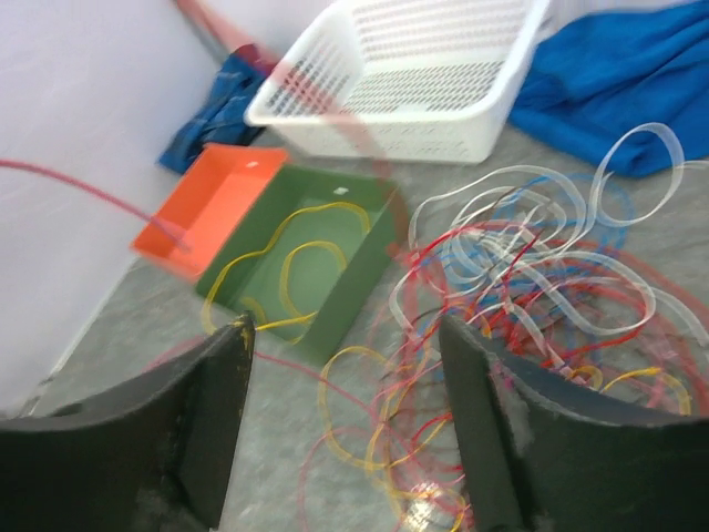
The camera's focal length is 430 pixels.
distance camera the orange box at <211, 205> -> 26.9 in
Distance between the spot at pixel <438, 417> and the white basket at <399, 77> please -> 19.8 in
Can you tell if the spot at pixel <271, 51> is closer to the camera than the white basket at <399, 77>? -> no
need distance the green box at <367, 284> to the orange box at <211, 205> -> 14.0 in
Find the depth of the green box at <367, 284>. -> 17.6 in
